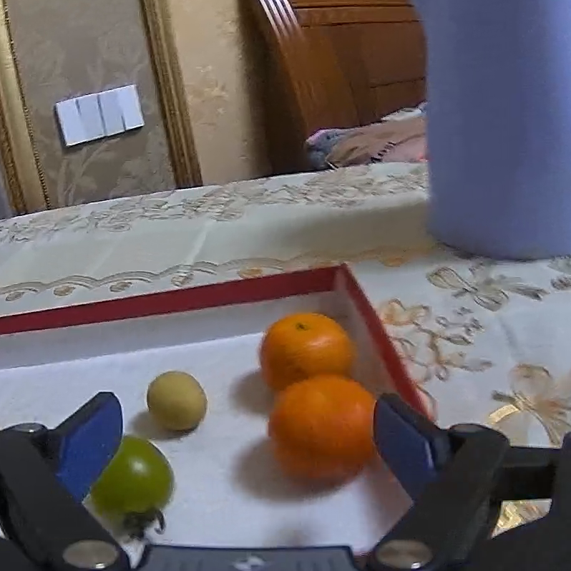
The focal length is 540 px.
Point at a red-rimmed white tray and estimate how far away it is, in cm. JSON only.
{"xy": [120, 307], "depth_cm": 30.4}
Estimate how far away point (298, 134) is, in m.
1.19
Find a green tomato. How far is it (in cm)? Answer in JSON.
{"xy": [132, 474], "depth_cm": 17.8}
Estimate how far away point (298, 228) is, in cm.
46.6
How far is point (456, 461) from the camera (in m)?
0.08
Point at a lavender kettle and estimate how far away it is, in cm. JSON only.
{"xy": [524, 98], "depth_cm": 31.1}
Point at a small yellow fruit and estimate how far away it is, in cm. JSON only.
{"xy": [177, 400], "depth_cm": 23.0}
